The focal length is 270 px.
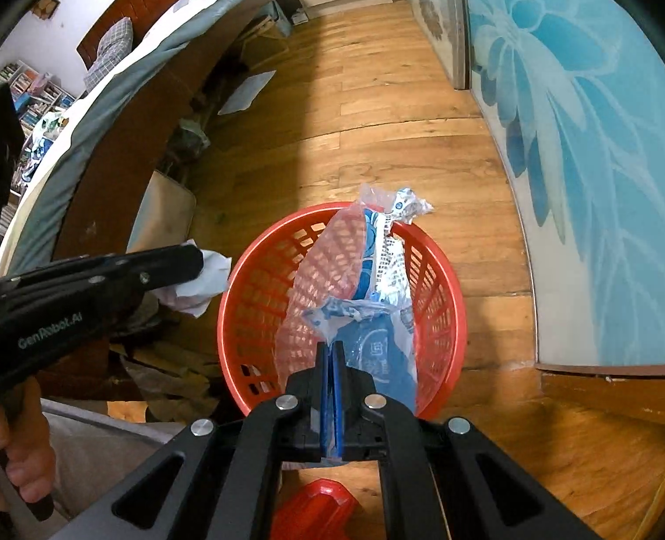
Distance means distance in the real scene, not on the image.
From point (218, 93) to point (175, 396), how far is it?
1199 millimetres

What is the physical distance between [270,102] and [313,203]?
51.9 centimetres

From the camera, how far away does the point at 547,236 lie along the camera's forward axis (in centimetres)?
32.2

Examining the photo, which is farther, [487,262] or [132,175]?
[487,262]

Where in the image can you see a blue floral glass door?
[591, 179]

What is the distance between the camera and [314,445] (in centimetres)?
6.4

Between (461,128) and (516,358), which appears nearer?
(516,358)

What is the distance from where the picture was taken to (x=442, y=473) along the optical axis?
5.7 centimetres

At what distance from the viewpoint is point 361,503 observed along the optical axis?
0.368m

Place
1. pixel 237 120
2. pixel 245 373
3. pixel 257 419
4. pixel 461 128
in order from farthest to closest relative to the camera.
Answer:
pixel 237 120, pixel 461 128, pixel 245 373, pixel 257 419

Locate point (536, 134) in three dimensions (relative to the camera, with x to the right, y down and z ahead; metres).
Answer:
(0.316, -0.214, 0.287)

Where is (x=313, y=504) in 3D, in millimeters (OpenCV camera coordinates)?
(-32, 423, 349)

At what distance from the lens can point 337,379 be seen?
94mm

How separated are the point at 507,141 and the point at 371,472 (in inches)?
27.42

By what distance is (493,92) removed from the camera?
40.8 cm

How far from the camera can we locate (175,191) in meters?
0.672

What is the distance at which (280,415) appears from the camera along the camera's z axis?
0.230 ft

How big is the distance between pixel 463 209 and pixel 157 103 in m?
0.650
